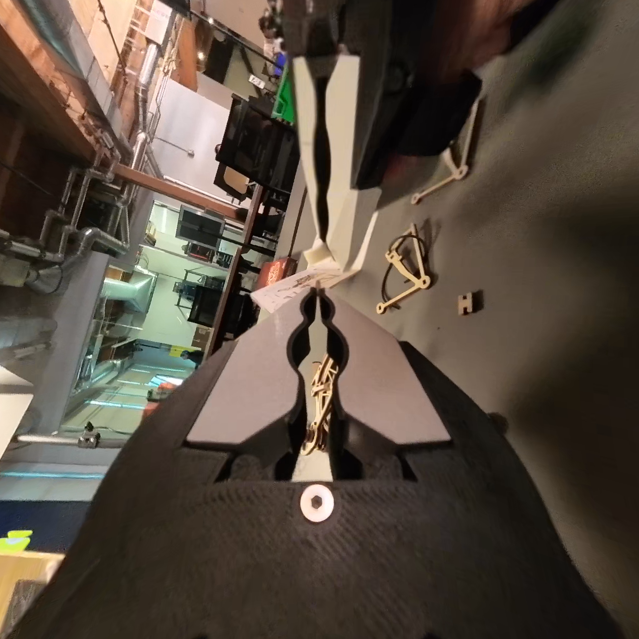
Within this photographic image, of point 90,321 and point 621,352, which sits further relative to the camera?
point 90,321

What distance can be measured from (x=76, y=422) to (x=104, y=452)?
3.690 ft

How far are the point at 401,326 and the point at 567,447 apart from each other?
0.323 feet

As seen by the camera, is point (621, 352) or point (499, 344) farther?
point (499, 344)

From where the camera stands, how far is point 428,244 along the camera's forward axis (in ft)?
0.559

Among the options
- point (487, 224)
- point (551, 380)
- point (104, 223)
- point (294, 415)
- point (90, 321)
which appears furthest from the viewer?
point (104, 223)

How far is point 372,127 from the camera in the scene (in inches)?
3.61

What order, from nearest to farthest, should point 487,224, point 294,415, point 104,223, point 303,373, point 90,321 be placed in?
point 294,415, point 487,224, point 303,373, point 90,321, point 104,223

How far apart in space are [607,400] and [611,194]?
0.069 m

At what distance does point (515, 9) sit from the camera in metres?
0.091

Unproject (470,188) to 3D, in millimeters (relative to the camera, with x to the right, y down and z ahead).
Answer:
(84, -73, 150)

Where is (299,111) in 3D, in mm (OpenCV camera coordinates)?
(-10, -107, 139)

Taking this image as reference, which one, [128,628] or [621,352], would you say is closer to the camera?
[128,628]

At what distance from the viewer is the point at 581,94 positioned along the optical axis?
10.9 cm

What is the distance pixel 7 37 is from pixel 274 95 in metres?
3.163

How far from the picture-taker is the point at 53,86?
3.180 meters

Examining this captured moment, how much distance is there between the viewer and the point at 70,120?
3285 millimetres

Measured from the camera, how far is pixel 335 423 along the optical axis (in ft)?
0.612

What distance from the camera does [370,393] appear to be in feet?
0.252

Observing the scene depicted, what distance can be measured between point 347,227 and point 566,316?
0.310 feet

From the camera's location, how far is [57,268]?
379.9cm

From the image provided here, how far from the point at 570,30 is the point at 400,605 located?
213mm

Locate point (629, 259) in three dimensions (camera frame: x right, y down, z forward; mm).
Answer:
(96, -19, 84)
